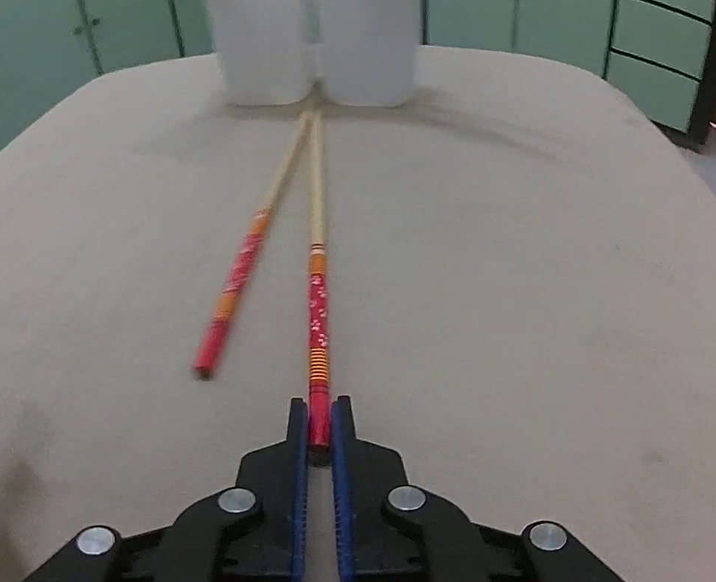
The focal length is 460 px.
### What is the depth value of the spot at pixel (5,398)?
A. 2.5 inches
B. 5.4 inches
B.

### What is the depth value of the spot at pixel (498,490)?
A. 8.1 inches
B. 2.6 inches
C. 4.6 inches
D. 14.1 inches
C.

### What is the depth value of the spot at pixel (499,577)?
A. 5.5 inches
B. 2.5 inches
B.

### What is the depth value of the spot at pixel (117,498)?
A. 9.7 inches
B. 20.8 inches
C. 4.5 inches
C.

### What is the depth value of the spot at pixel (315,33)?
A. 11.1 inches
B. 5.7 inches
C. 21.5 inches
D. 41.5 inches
A.

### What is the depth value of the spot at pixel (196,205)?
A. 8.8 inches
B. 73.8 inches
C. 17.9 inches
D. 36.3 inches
A.

